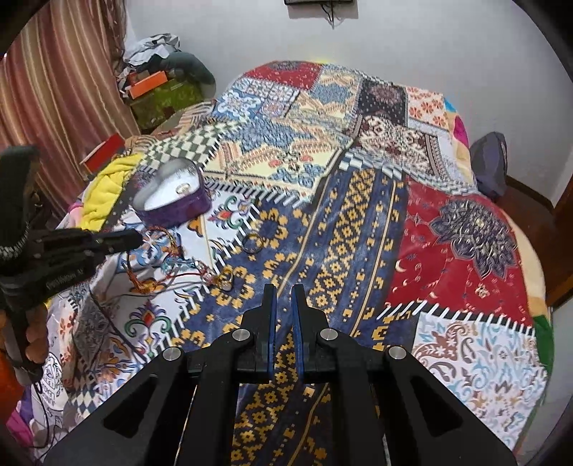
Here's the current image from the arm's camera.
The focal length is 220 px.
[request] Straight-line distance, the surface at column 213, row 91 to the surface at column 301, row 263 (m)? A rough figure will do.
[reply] 1.84 metres.
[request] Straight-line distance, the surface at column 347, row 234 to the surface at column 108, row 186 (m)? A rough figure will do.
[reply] 0.58 metres.
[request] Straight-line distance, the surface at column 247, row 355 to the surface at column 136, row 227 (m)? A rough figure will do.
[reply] 0.26 metres.
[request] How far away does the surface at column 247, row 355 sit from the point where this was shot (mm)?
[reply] 68 millimetres.
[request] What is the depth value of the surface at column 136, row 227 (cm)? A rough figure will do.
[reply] 25 centimetres.
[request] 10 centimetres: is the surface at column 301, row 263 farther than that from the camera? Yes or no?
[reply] Yes.
